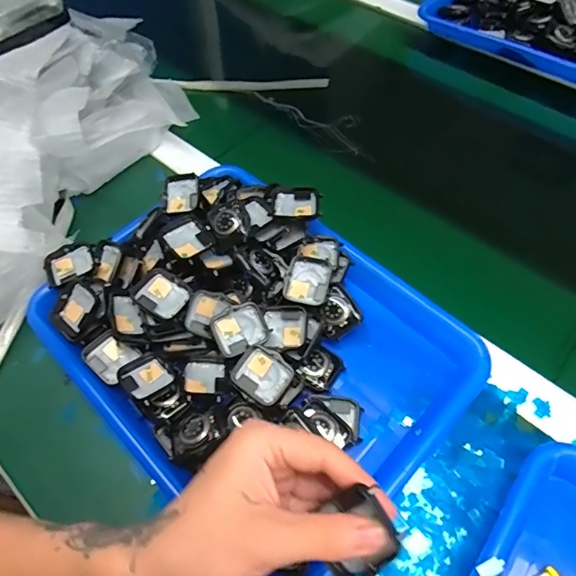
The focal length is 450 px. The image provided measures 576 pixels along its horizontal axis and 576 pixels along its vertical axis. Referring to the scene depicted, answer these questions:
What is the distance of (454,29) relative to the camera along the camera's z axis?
23.49 inches

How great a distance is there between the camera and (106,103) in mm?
457

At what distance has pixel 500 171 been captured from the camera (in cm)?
98.0

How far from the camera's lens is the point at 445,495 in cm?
32.3

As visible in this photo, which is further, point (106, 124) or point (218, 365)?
point (106, 124)

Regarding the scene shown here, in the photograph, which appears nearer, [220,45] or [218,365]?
[218,365]

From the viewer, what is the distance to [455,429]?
13.58 inches

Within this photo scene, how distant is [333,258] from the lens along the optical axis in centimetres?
39.2

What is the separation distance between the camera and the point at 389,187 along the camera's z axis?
102.6cm

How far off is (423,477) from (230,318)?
0.19 m

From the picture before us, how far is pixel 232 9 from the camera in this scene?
0.91 meters

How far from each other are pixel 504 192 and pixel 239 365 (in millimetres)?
880

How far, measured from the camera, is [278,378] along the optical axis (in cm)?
35.4

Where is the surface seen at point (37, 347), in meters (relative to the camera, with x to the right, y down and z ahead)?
(-0.221, 0.053, 0.394)

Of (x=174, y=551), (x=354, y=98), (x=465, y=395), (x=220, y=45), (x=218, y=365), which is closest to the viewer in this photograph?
(x=174, y=551)

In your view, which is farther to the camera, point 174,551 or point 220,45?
point 220,45

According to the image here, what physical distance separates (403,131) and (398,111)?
0.142ft

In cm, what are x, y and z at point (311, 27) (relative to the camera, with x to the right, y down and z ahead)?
(4.1, -45.7, 78.1)

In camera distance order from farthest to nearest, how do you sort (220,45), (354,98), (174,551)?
(220,45) > (354,98) > (174,551)

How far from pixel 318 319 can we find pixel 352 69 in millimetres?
658

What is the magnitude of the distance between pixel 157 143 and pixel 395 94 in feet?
1.85

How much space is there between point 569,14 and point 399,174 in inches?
18.23

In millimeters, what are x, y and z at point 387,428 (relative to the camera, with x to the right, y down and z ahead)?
(78, 110, 348)
